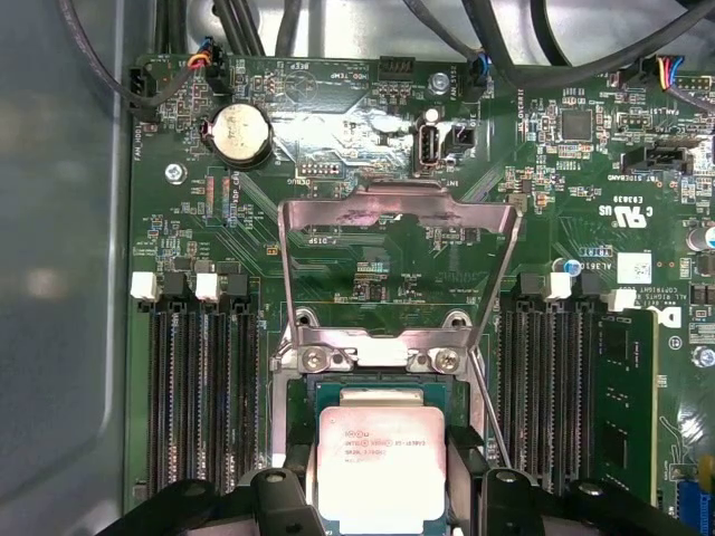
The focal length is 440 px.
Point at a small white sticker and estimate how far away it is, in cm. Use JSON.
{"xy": [634, 267], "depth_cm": 16.4}
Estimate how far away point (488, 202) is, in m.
0.163
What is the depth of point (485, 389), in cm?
16.0
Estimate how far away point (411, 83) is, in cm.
16.3
